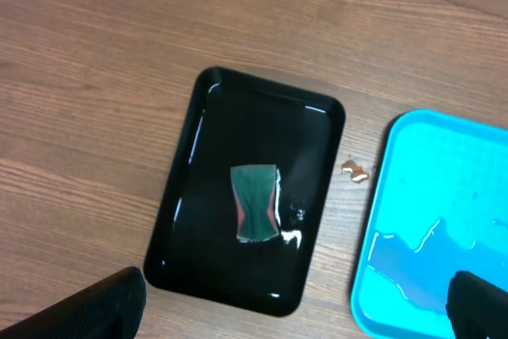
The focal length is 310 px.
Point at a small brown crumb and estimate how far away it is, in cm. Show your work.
Position in the image: (353, 172)
Edge pixels: (344, 162), (365, 180)
Span in pixels = sqrt((365 - 344)**2 + (180 - 162)**2) = 28 px
Real span ~ 3.6 cm
Depth = focal length * real span / span in pixels = 310 * 3.6 / 28 = 39.9 cm
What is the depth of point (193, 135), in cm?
40.7
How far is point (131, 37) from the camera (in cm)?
41.6
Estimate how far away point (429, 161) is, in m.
0.429
